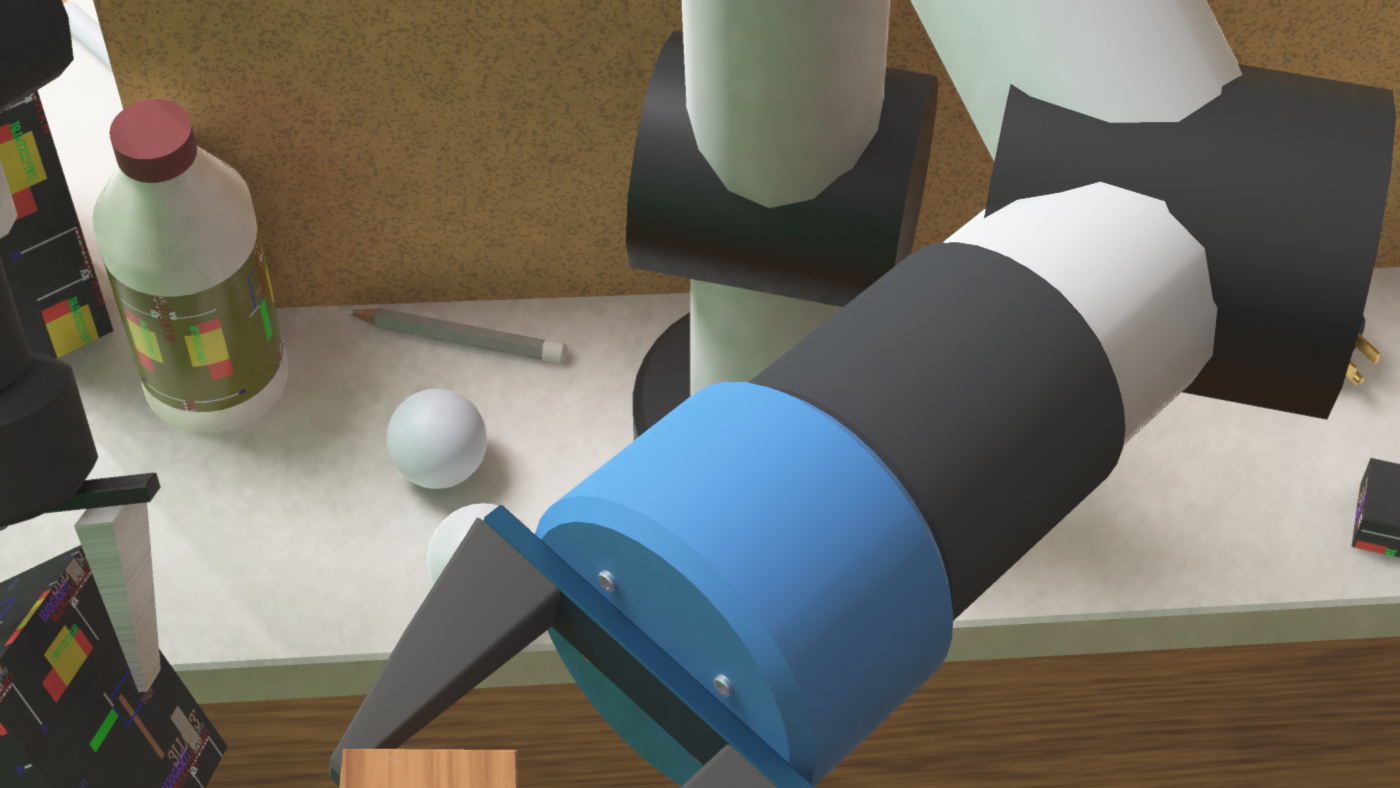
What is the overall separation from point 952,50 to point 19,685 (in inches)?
14.00

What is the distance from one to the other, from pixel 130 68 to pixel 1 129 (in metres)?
0.05

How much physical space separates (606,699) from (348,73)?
0.43 meters

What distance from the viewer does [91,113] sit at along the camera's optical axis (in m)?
1.09

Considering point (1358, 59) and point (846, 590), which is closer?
point (846, 590)

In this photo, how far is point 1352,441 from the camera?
0.99m

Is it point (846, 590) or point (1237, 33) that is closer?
point (846, 590)

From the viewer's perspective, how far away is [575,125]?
3.102 ft

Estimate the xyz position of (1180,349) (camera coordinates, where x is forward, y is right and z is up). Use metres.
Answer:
(0.580, 0.115, 0.011)

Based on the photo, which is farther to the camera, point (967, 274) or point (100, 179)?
point (100, 179)

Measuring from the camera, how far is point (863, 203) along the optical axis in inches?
31.74

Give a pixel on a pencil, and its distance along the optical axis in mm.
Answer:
(464, 334), 1009 mm

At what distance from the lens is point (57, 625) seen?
0.78 m

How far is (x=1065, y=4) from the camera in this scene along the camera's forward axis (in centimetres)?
58.4

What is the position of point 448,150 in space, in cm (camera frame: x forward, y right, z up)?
(95.4, -9.9, 9.6)

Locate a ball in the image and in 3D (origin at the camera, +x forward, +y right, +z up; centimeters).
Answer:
(436, 438), at (94.3, -10.3, -1.7)

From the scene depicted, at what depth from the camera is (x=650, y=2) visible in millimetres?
894

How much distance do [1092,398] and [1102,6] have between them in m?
0.10

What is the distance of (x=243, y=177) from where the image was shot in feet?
3.15
